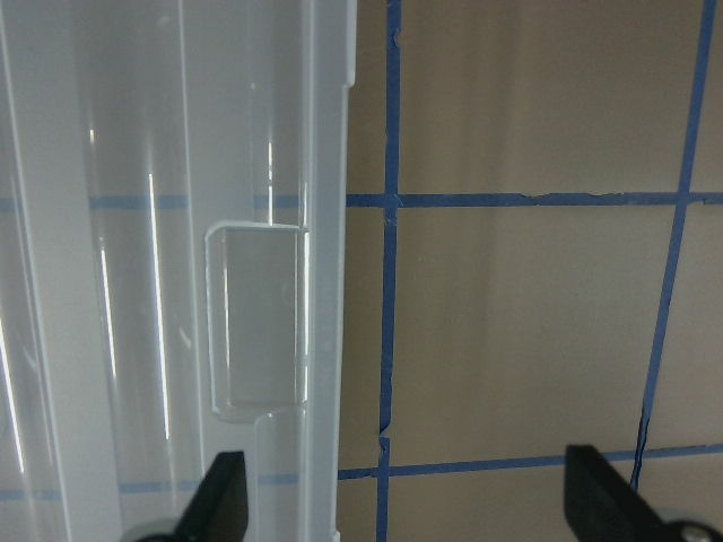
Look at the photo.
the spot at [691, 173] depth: 0.420 m
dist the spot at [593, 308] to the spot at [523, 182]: 0.128 m
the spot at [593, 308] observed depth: 0.444 m
